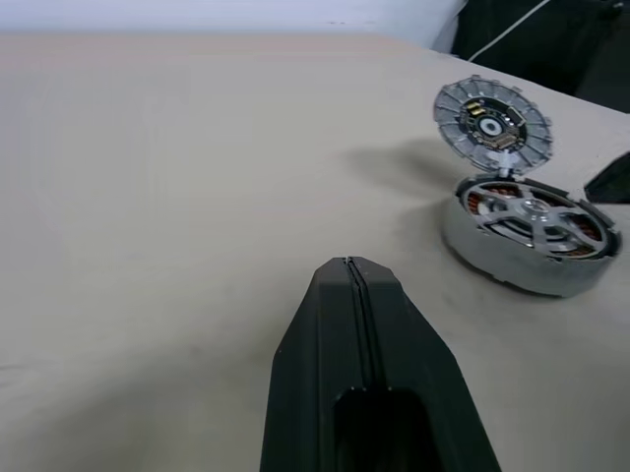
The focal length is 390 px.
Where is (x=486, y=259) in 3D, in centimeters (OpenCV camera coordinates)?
(9.1, 1.0, 20.3)

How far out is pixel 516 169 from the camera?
25.1 centimetres

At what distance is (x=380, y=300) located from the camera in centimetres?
7.3

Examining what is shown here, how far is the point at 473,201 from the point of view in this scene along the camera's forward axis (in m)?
0.229

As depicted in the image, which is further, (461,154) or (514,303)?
(461,154)

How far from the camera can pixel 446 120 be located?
0.267 m

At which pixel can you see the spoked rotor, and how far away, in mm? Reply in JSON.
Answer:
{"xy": [533, 206], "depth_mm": 226}

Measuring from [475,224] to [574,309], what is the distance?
66 mm

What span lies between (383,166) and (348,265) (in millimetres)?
229

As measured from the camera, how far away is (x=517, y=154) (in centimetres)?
25.6

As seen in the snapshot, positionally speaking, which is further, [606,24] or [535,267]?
[606,24]

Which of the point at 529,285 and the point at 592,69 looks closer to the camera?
the point at 529,285

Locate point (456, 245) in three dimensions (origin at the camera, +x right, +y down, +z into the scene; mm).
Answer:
(80, 3, 218)

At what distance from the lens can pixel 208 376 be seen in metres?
0.141

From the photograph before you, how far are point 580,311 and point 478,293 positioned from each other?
0.171ft

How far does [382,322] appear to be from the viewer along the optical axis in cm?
6.8

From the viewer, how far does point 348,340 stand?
6.4 centimetres

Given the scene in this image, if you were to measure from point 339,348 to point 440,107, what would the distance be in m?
0.252
